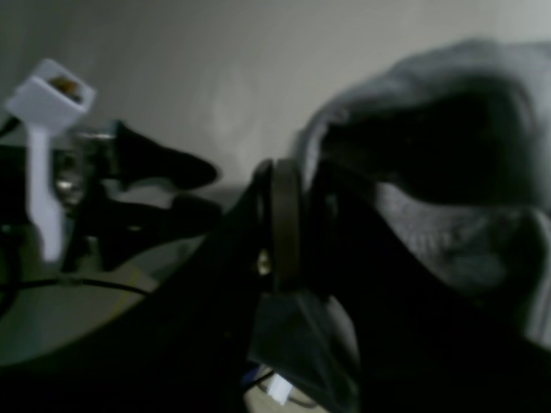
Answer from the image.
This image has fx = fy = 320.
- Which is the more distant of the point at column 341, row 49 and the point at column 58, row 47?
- The point at column 58, row 47
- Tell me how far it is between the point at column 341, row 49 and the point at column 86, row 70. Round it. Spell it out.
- Thirty centimetres
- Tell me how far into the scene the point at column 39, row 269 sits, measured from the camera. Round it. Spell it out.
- Thirty-six centimetres
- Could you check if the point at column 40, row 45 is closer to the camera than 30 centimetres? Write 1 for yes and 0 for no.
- 0
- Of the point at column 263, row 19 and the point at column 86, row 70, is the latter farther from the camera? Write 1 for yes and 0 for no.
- 1
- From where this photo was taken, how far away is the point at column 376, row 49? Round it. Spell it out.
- Twenty-six centimetres
